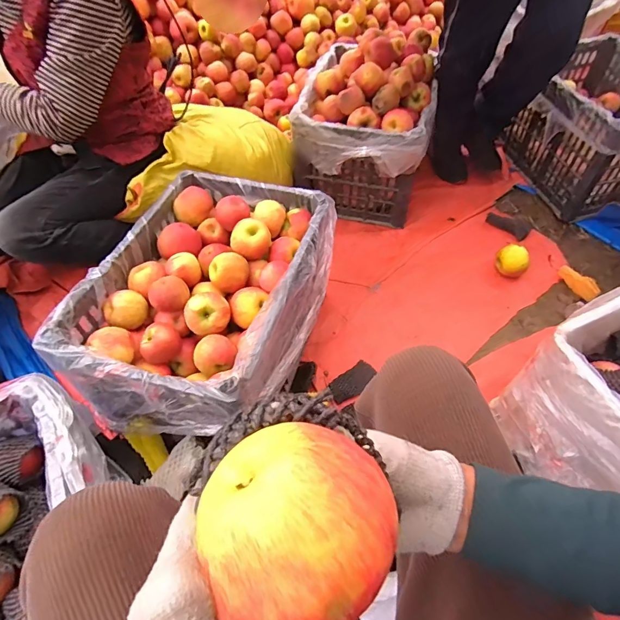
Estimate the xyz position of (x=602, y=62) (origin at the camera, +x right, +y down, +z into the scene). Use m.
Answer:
(0.982, -0.832, 1.356)

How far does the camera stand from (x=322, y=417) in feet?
0.641

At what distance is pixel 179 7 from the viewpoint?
149.8 centimetres

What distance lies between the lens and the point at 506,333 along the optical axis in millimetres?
995

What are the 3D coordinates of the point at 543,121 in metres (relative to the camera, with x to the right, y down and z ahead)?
(0.715, -0.577, 1.236)

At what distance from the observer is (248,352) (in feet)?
1.984

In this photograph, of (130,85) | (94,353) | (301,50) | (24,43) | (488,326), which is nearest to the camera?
(94,353)

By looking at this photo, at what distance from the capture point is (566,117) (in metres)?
1.139

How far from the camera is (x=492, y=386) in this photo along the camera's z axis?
36.55 inches

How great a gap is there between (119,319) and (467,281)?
85.1 cm

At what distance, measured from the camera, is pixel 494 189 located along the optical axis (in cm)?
133.6

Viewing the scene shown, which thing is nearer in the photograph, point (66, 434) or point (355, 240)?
point (66, 434)

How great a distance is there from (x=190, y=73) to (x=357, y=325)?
1219 mm

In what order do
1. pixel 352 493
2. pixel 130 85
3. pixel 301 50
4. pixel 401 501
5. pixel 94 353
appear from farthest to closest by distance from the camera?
pixel 301 50 → pixel 130 85 → pixel 94 353 → pixel 401 501 → pixel 352 493

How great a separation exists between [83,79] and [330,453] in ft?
2.944

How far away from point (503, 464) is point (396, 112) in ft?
2.978

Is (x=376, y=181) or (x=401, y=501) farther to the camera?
(x=376, y=181)

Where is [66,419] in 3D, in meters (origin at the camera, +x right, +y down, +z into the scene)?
(-0.337, 0.151, 0.558)

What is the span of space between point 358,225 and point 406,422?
0.928m

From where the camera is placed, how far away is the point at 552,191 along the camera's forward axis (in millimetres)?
1279

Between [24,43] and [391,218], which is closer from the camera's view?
[24,43]

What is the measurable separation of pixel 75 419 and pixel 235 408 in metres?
0.239

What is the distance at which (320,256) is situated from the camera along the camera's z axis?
0.781 meters
